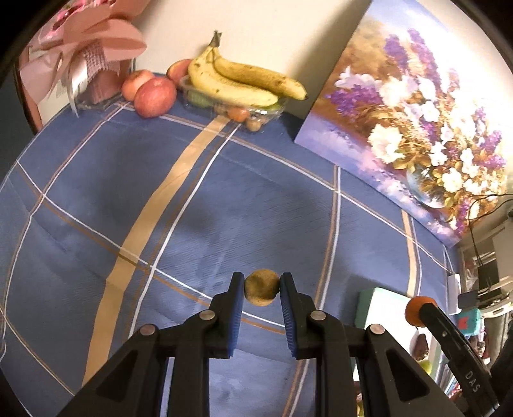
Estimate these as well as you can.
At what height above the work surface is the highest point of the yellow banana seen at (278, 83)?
approximately 9.3 cm
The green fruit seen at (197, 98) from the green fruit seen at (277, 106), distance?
approximately 13.8 cm
